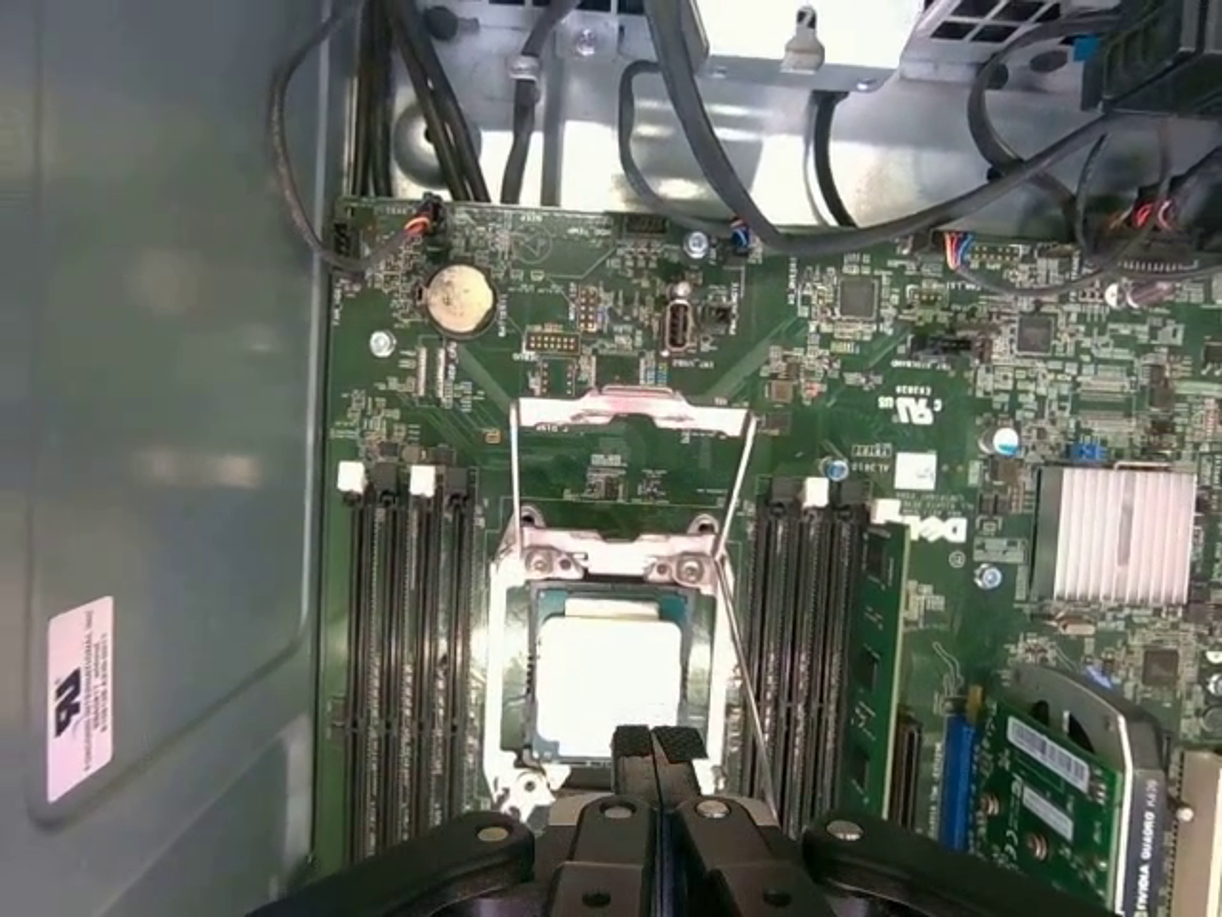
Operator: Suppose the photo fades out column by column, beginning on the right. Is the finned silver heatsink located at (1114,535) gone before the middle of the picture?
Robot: yes
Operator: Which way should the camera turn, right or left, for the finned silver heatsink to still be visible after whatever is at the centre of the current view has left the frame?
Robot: right
